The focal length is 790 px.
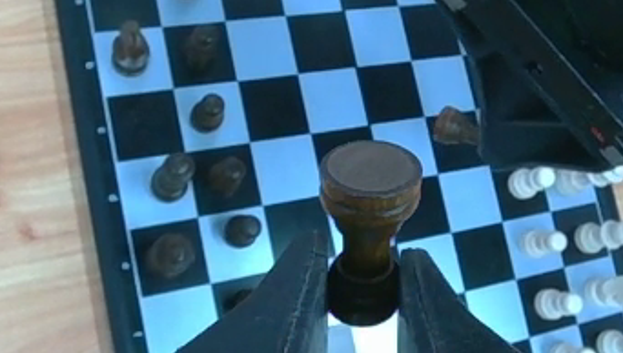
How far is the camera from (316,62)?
0.41 meters

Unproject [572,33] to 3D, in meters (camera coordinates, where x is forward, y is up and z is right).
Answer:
(0.240, 0.045, 0.082)

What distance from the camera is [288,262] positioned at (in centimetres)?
12.9

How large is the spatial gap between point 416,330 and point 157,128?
0.29m

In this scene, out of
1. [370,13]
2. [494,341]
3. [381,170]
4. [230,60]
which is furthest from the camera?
[370,13]

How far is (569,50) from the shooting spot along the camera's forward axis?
239mm

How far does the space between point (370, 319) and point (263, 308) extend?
0.115ft

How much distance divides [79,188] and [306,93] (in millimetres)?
119

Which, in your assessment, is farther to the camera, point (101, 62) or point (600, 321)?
point (600, 321)

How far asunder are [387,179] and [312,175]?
0.884 ft

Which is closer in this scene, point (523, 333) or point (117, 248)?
point (117, 248)

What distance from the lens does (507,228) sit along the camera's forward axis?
421mm

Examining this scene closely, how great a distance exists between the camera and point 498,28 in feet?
0.80

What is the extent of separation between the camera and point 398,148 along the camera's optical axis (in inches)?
5.20

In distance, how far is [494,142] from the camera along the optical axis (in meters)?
0.33

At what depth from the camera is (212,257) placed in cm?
37.4

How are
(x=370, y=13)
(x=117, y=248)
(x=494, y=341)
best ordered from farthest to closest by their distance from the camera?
(x=370, y=13) → (x=117, y=248) → (x=494, y=341)

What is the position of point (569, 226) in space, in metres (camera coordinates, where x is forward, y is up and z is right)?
(0.433, -0.028, 0.145)

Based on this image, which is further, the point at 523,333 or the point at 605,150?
the point at 523,333

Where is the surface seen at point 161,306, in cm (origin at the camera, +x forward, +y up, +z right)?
(36.3, -5.9, -6.7)

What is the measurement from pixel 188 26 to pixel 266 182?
8.6cm

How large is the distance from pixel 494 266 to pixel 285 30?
0.545 feet

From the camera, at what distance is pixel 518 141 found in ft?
1.03
